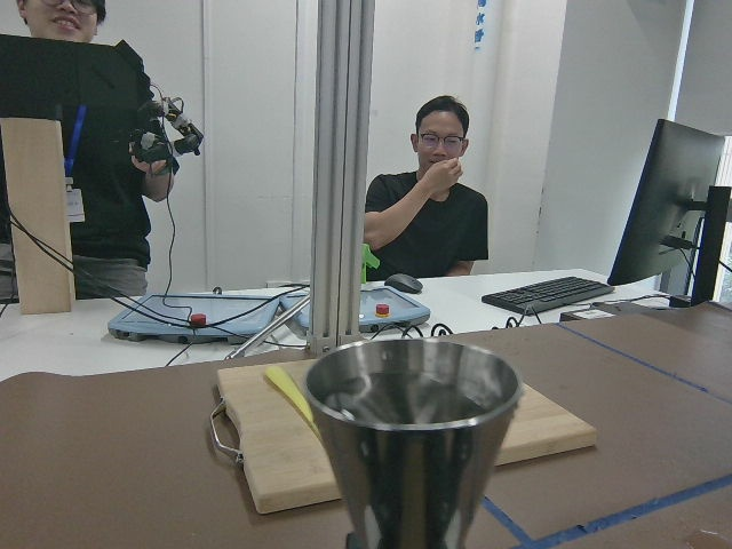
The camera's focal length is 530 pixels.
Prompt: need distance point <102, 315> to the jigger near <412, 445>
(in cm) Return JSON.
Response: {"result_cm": 116.9}

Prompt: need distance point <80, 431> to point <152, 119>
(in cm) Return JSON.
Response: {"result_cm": 91.7}

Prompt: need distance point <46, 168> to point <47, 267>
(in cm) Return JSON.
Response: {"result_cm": 19.9}

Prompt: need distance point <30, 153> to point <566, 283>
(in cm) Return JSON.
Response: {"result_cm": 135.6}

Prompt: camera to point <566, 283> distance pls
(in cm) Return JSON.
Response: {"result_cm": 153.4}

